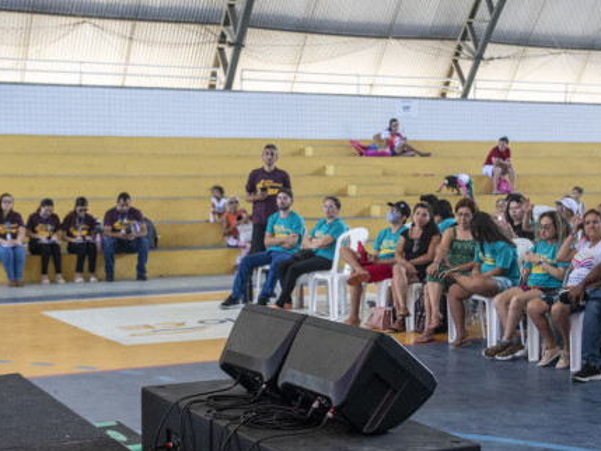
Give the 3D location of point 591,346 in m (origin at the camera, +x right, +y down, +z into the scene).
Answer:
(1.59, 0.66, 5.07)

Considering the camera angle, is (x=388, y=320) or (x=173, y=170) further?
(x=173, y=170)

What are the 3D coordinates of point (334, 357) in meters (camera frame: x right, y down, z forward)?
(0.09, 0.35, 2.49)

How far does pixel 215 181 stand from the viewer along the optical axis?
1215 centimetres

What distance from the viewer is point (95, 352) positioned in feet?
19.5

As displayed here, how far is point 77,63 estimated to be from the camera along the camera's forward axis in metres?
13.9

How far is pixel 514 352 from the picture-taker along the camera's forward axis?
18.8ft

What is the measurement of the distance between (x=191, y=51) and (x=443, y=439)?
1259 centimetres

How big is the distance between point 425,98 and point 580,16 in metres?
3.57

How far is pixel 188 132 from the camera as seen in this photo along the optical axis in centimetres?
1344

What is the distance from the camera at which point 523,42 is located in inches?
637

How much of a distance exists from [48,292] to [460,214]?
15.2 feet

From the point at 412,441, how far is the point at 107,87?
37.4 ft

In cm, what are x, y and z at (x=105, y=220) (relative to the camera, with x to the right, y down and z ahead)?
(-214, -5, 1033)

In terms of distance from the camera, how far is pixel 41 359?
5.72 meters

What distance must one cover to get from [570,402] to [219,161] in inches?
338

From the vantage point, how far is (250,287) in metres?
8.35

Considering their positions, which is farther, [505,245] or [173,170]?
[173,170]

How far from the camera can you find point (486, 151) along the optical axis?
14655 mm

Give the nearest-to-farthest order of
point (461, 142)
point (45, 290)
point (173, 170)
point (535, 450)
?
point (535, 450), point (45, 290), point (173, 170), point (461, 142)

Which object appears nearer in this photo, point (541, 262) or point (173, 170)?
point (541, 262)

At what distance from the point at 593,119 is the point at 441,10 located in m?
3.24

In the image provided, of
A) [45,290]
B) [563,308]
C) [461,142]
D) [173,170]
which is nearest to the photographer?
[563,308]
